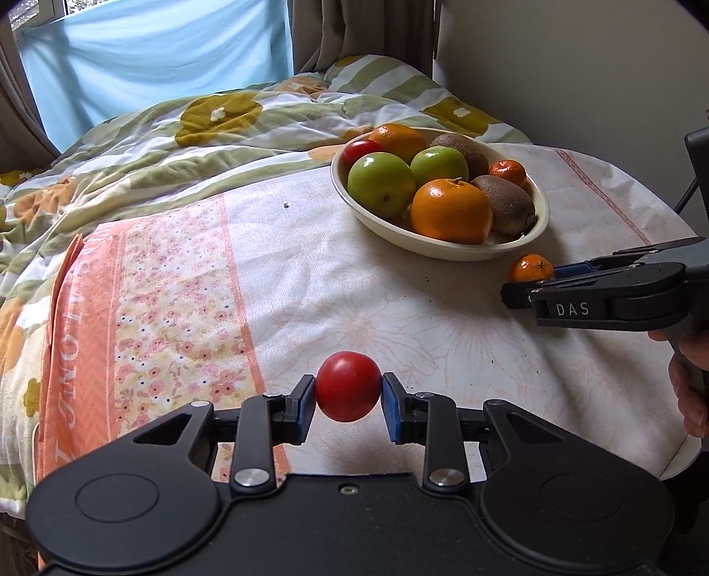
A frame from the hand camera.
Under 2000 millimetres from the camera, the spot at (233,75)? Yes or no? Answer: yes
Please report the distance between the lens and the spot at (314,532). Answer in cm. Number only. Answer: 4.8
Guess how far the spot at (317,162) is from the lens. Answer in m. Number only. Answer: 0.631
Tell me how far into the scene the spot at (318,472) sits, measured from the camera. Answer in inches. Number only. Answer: 6.4
